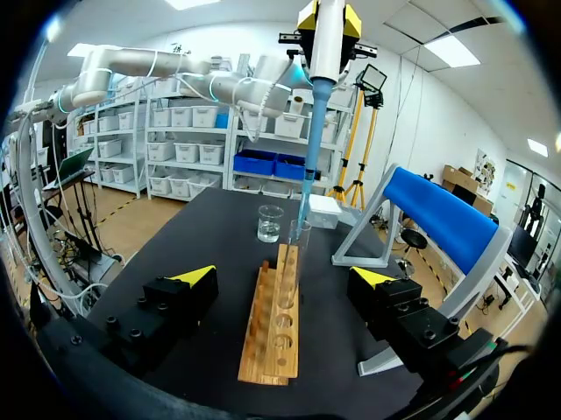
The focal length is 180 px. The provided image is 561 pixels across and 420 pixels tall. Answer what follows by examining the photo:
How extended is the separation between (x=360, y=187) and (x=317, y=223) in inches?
63.99

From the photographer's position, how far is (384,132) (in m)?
2.140

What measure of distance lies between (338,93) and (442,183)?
252.1 cm

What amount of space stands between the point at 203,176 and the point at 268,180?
2.694 feet

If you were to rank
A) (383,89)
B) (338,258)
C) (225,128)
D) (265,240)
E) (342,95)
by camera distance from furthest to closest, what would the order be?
(383,89)
(225,128)
(342,95)
(265,240)
(338,258)

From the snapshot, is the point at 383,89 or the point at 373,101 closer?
the point at 373,101

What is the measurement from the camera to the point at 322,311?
0.990 ft

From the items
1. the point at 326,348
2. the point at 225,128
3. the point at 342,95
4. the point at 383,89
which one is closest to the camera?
the point at 326,348

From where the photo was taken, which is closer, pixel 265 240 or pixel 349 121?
pixel 265 240

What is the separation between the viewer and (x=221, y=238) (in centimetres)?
46.3

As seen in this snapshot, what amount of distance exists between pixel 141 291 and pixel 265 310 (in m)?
0.243

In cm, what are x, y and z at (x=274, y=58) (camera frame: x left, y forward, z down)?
(2.1, 31.1, -32.3)

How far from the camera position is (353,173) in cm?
236.3

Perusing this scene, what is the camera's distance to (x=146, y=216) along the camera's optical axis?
1.687 meters

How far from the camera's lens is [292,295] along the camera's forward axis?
0.212 m

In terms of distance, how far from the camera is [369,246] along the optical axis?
529mm

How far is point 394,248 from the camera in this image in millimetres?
1935

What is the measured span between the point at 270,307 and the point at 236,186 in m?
1.898

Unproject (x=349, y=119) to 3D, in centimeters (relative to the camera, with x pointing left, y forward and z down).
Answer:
(-66.0, 165.6, -87.2)

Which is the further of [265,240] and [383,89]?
[383,89]

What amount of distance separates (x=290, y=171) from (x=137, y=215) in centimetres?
184.3

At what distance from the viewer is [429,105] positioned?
1.900 metres

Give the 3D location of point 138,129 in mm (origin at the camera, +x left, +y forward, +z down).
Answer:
(2049, 1822, -1068)
